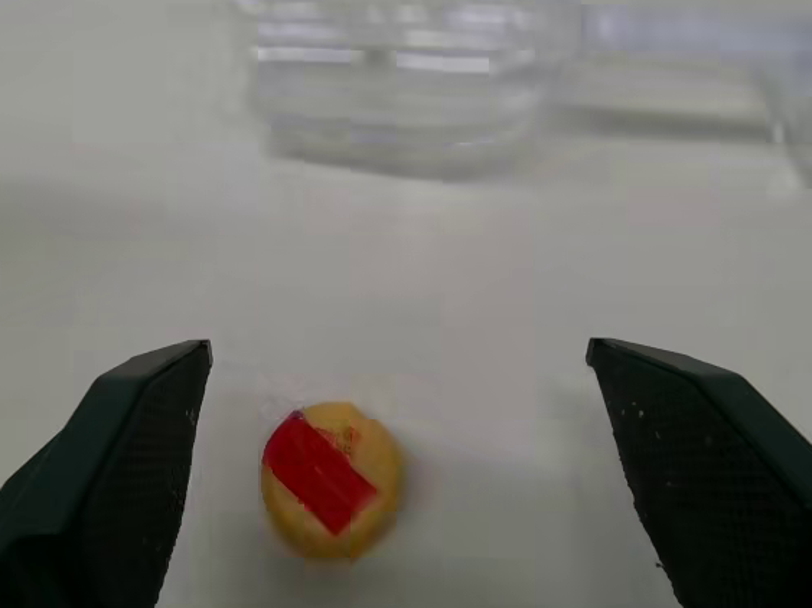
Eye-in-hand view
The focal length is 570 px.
how wide is the red sticker, more than 2.3 centimeters? No
Say the depth of the red sticker. ~10.2 centimeters
How long do you think the red sticker is? ~2.1 centimeters
